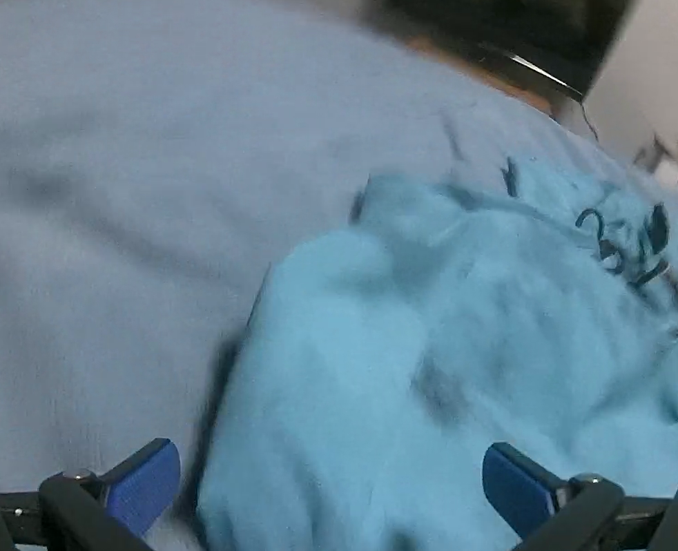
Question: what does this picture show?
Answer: a crumpled teal cloth lies on a greyish-blue fabric surface, with two open gripper fingers at the bottom of the view.

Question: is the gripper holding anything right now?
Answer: no, its jaws are open and nothing is gripped between them.

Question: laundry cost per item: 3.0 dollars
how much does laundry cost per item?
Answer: it costs 3.0 dollars per item.

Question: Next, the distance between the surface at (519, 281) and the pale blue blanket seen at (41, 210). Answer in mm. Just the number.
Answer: 319

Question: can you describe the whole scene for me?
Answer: a rumpled teal piece of fabric is spread over a greyish-blue cloth-covered surface, with a dark hook-shaped item near its right side. two gripper fingers with blue pads reach in from the bottom corners. a dark object and a pale surface are in the background at the top right.

